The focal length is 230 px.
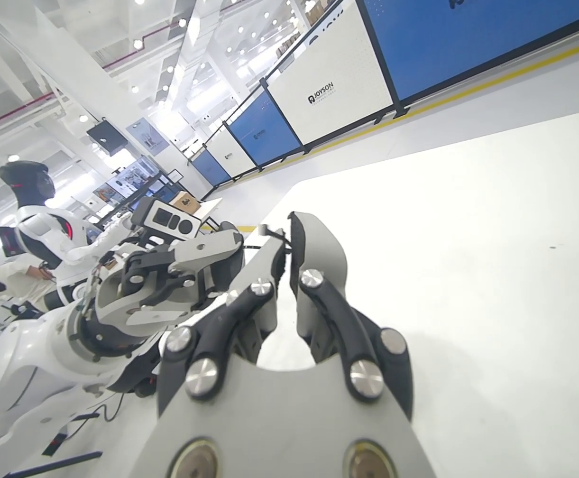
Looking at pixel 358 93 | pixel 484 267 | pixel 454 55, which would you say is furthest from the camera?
pixel 358 93

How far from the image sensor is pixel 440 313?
0.208 meters

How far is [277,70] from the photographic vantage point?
2.502 metres

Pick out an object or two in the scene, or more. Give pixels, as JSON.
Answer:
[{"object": "thin black strand", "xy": [282, 236]}]

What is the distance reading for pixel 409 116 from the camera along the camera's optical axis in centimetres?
193.8

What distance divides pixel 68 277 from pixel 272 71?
2.845 m

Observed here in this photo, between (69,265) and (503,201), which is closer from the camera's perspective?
(503,201)

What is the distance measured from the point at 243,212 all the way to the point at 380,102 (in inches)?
77.60

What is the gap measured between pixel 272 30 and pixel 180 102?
8.883 feet

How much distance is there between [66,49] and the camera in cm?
360.1

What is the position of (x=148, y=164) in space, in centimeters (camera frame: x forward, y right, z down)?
(410.6, -271.5, -146.1)

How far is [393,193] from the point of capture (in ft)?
1.215

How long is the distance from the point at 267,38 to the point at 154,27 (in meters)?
2.510

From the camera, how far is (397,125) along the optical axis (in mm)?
1976

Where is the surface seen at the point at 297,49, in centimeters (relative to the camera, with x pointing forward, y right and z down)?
(223.1, 9.6, -206.3)

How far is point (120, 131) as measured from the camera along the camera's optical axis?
420.9 cm

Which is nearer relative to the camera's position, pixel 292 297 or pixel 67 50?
pixel 292 297

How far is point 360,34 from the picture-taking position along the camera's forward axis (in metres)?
1.854
